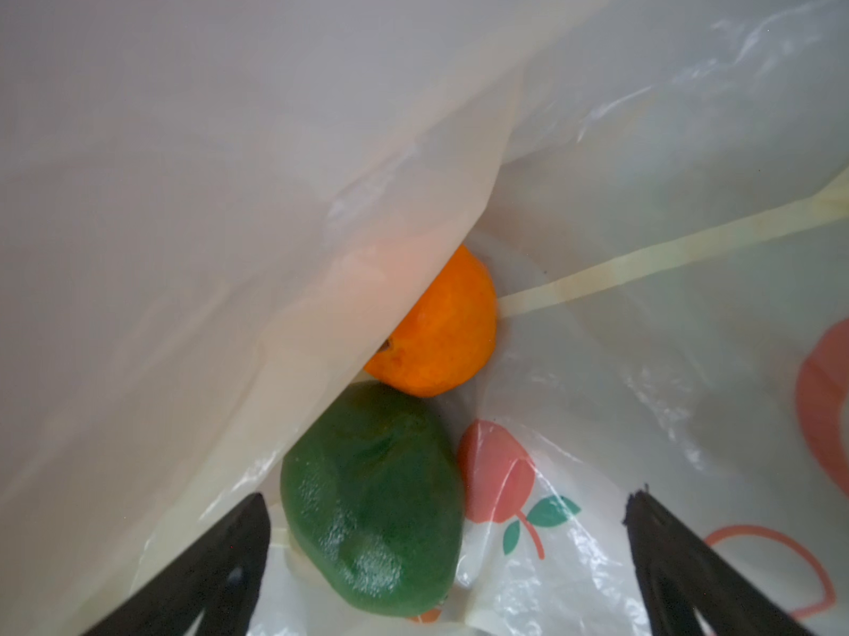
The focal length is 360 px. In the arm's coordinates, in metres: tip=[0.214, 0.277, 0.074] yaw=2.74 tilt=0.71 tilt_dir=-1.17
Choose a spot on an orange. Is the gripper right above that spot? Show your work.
Orange: pixel (438, 324)
Where the gripper would land: (527, 438)
Gap right in the picture ≈ -0.021 m
Gap up in the picture ≈ 0.045 m
Picture right, in the arm's axes = (cos(yaw), sin(yaw)) = (cos(2.74), sin(2.74)) = (-0.920, 0.391)
Picture up, in the arm's axes = (-sin(yaw), cos(yaw)) = (-0.391, -0.920)
Move = gap right × picture right + gap up × picture up = -0.021 × (-0.920, 0.391) + 0.045 × (-0.391, -0.920) = (0.002, -0.050) m
Goal = tip + move = (0.214, 0.277) + (0.002, -0.050) = (0.216, 0.227) m
Length of the move = √(0.002² + (-0.050)²) = 0.050 m
Lined up (within 0.02 m)? 0.050 ≥ 0.02, so no
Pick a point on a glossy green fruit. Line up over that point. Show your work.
Glossy green fruit: pixel (373, 495)
Where the gripper would land: (527, 438)
Gap right in the picture ≈ -0.047 m
Gap up in the picture ≈ -0.017 m
Picture right, in the arm's axes = (cos(yaw), sin(yaw)) = (cos(2.74), sin(2.74)) = (-0.920, 0.391)
Picture up, in the arm's axes = (-sin(yaw), cos(yaw)) = (-0.391, -0.920)
Move = gap right × picture right + gap up × picture up = -0.047 × (-0.920, 0.391) + (-0.017) × (-0.391, -0.920) = (0.050, -0.003) m
Goal = tip + move = (0.214, 0.277) + (0.050, -0.003) = (0.264, 0.274) m
Length of the move = √(0.050² + (-0.003)²) = 0.050 m
Already lined up (within 0.02 m)? 0.050 ≥ 0.02, so no
